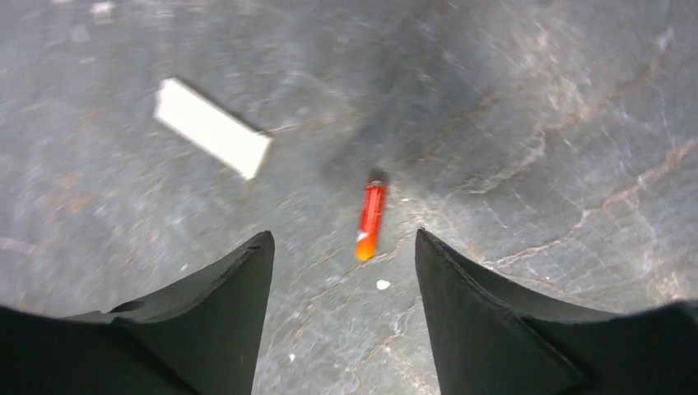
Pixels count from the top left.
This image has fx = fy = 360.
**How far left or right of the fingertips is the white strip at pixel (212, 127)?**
Something like 69mm left.

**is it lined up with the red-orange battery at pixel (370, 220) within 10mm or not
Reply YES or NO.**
NO

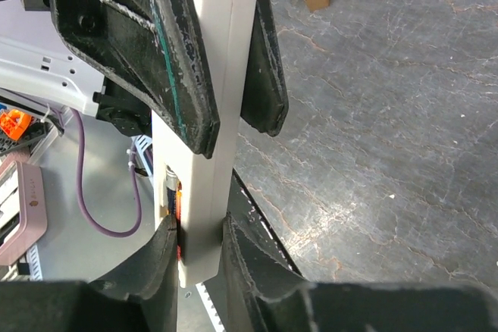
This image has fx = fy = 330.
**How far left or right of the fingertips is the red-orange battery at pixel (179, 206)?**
Something like 9mm left.

